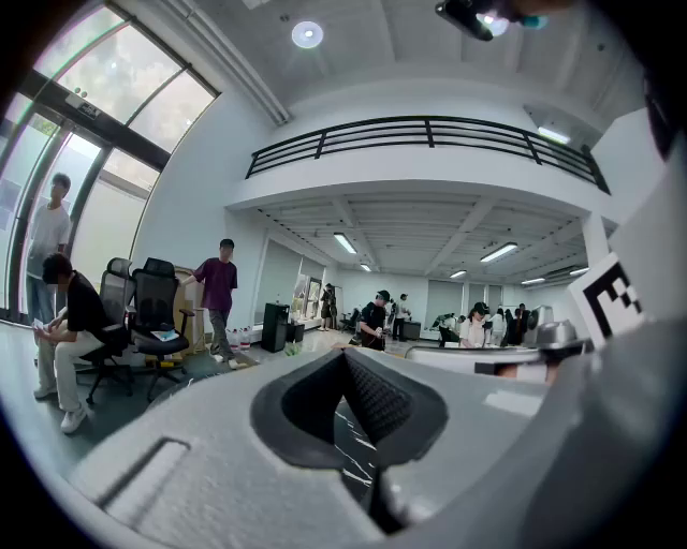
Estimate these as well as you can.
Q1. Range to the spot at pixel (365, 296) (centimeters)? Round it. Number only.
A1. 562

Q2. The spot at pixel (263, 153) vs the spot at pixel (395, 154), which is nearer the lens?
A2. spot at pixel (395, 154)

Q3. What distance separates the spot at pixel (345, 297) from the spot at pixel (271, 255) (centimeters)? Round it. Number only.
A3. 305

